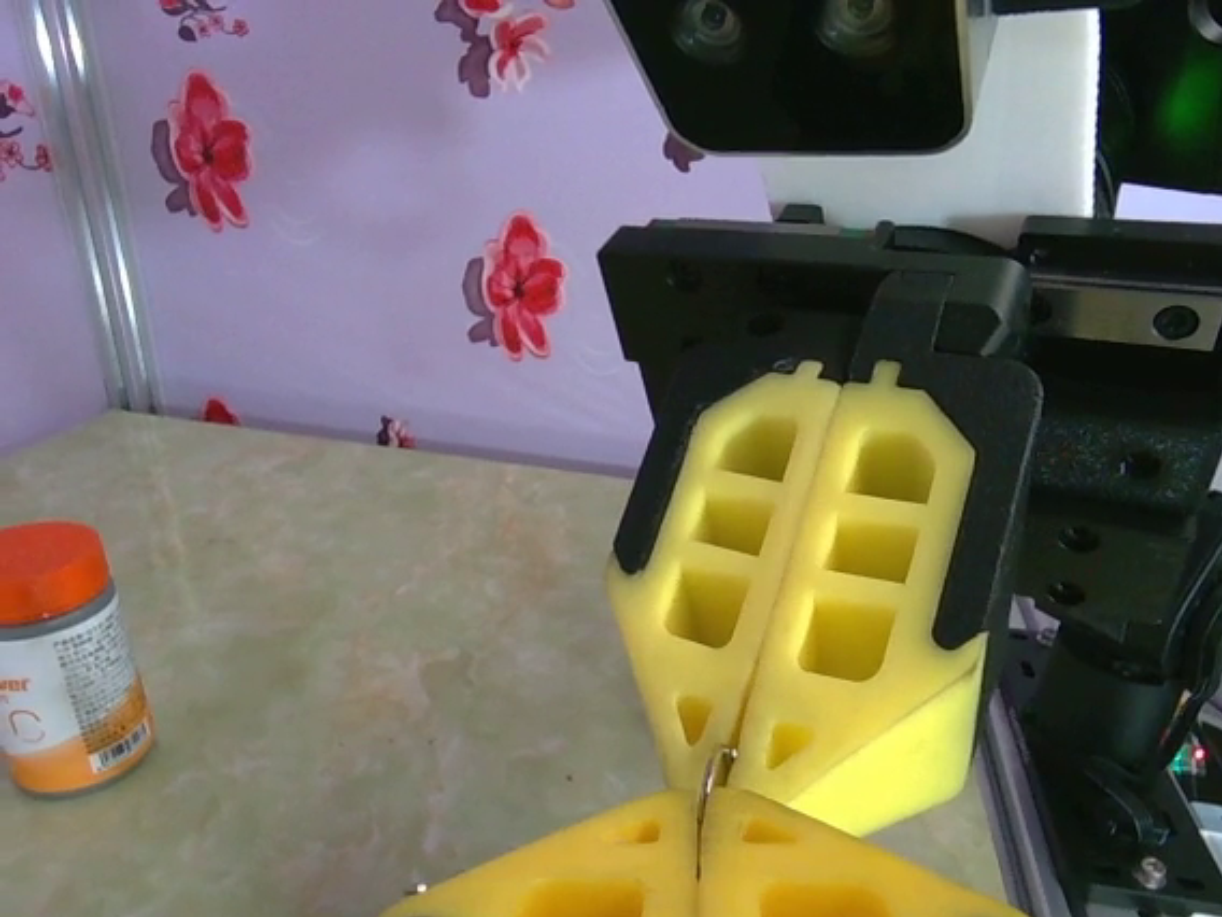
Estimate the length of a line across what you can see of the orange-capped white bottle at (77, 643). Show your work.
True span ≈ 11.5 cm
Opposite edges: (77, 524), (77, 793)
Span in the image = 793 - 524 = 269 px
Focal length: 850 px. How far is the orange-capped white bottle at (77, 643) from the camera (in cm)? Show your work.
Depth = focal length * true span / span in the image = 850 * 11.5 / 269 = 36.3 cm
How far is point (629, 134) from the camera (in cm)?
64.6
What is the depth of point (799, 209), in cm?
14.9
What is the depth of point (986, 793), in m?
0.412
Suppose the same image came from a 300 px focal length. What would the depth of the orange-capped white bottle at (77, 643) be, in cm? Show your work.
Depth = focal length * true span / span in the image = 300 * 11.5 / 269 = 12.8 cm
